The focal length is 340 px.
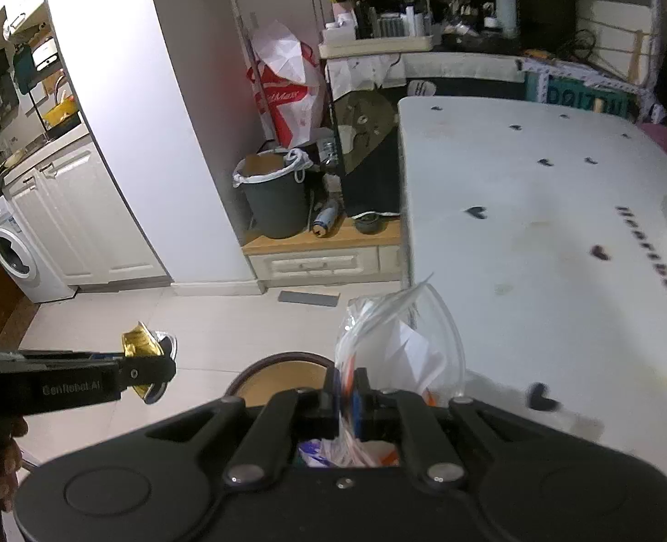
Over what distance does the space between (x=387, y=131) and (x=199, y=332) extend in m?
1.01

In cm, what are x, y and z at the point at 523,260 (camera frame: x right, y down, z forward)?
(20.5, -1.4, 33.0)

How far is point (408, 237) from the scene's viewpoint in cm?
39.0

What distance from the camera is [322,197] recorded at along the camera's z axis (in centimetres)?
124.9

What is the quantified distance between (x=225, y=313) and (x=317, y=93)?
894mm

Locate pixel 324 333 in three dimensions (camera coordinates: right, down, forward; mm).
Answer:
(-32, 219, 1184)

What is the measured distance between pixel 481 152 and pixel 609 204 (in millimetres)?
228

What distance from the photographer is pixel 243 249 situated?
1227 mm

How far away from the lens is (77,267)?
144.2 centimetres

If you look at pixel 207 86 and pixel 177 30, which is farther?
pixel 207 86

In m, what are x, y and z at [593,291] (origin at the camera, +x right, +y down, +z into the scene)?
(0.272, 0.017, 0.282)

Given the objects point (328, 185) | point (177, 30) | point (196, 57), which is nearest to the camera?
point (177, 30)

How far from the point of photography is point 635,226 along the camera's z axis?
0.34 metres

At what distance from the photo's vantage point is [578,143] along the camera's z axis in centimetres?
51.7

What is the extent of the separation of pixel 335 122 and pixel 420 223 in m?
0.69

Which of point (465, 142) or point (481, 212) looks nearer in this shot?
point (481, 212)

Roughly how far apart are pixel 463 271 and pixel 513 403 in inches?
5.89

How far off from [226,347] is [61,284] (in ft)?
4.21

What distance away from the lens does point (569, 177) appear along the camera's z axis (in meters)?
0.43

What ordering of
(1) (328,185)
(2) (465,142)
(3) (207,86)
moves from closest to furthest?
1. (2) (465,142)
2. (3) (207,86)
3. (1) (328,185)

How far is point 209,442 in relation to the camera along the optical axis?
0.06 m

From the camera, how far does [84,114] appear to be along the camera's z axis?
0.84 metres
